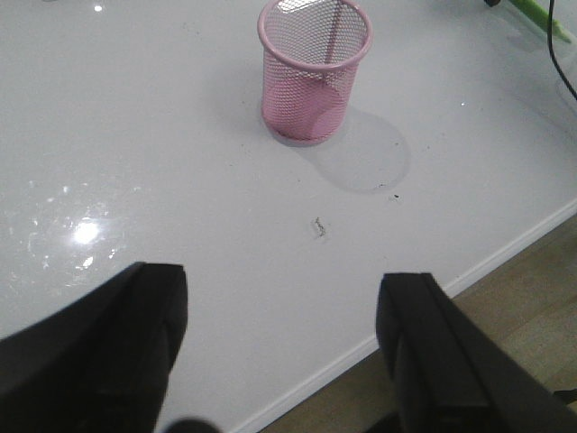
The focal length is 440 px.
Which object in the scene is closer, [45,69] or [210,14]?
[45,69]

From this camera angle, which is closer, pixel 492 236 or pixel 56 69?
pixel 492 236

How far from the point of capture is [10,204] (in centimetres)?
36.2

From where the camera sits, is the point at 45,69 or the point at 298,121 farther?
the point at 45,69

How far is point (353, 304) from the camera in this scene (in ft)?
1.109

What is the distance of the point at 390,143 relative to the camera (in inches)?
16.42

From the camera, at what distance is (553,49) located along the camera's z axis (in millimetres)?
493

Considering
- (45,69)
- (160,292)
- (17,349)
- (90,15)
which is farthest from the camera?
(90,15)

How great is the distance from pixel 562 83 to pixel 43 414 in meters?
0.539

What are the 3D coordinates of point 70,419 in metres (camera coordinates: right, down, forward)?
(-0.037, 0.037, 0.074)

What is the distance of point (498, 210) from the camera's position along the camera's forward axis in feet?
1.272

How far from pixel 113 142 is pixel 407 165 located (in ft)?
0.876

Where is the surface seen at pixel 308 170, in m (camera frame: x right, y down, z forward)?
(0.018, -0.023, 0.396)

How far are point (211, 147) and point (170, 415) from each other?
0.218 m

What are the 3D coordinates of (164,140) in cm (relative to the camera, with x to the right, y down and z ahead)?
(-11.4, -5.1, 40.3)

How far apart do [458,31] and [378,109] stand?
0.158m

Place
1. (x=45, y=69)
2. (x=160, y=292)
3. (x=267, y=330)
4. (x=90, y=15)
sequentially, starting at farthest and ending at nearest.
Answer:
(x=90, y=15) → (x=45, y=69) → (x=267, y=330) → (x=160, y=292)

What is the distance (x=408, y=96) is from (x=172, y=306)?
400 mm

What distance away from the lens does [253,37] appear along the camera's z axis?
1.566 feet

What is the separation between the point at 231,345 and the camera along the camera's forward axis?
1.043 ft

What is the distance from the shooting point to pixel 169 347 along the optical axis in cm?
10.1

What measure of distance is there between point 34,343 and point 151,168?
0.325m

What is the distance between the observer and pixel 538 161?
417 millimetres
